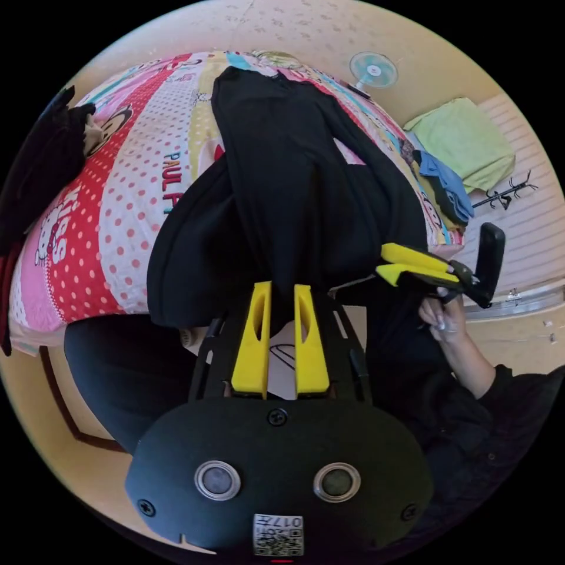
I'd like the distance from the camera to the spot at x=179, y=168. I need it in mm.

Looks like 138mm.

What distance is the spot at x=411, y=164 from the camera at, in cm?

45.8cm, roughly.

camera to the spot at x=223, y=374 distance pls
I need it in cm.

6.4cm.

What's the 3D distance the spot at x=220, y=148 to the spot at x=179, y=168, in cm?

Roughly 6.4cm.

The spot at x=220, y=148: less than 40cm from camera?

Yep

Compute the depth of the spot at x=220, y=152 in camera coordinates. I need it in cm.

16.2cm.

